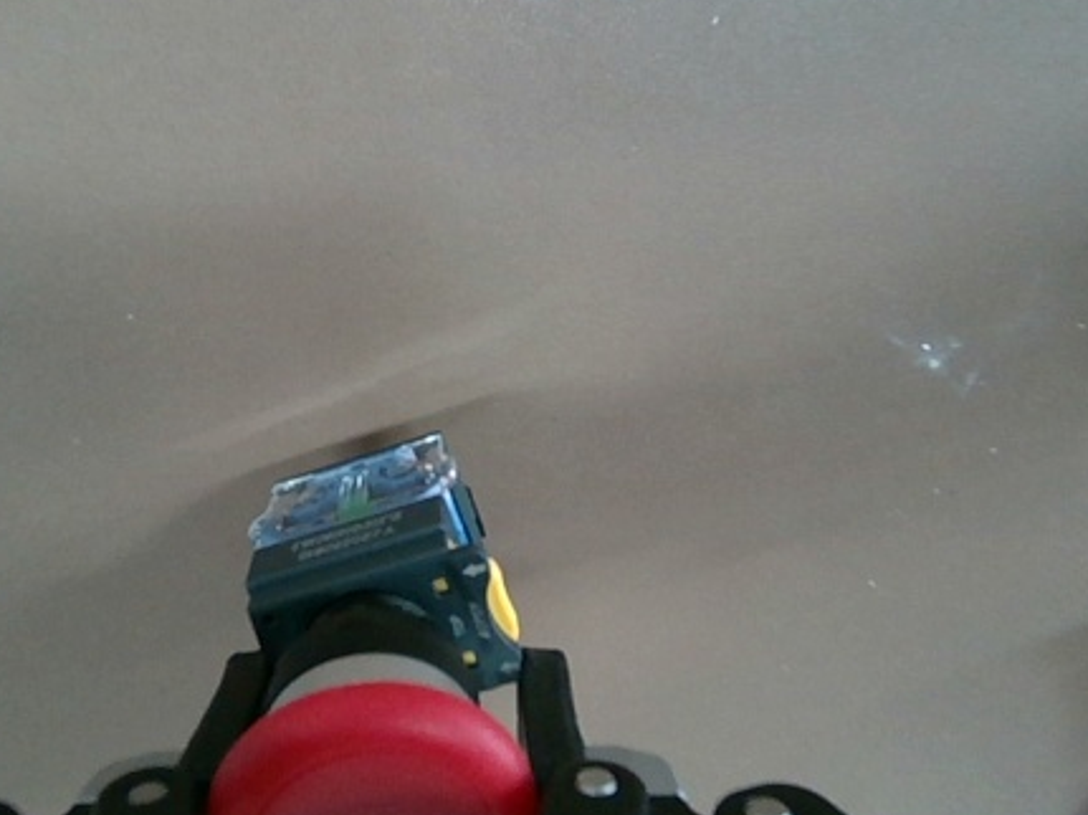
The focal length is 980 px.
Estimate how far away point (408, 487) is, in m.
0.170
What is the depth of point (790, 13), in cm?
18.9
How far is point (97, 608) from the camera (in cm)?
19.7
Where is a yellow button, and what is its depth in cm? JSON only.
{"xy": [499, 603], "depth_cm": 15.5}
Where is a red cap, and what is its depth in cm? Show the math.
Position in the image: (378, 806)
Edge pixels: (211, 807), (535, 807)
Apparent size = 535 − 211 = 324 px
True size ≈ 3.8 cm
Depth = focal length × true size ÷ apparent size = 980 × 3.8 ÷ 324 = 11.5 cm
